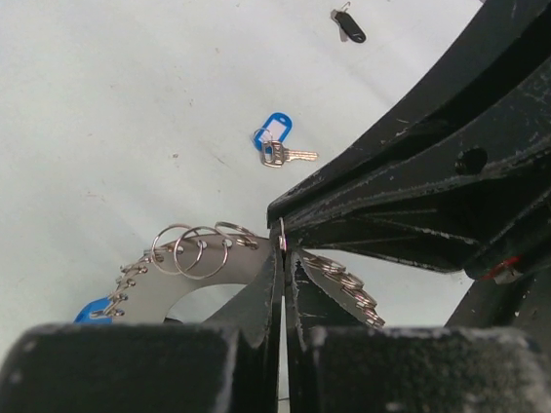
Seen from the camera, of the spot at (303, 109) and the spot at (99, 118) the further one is the spot at (303, 109).
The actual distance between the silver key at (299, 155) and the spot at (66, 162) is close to 19 cm.
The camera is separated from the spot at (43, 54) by 33 cm.
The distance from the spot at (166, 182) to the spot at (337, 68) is 23 cm.
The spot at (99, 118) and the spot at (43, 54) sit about 8 cm from each other.
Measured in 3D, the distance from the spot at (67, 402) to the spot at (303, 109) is 36 cm.
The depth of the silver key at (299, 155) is 34 cm.
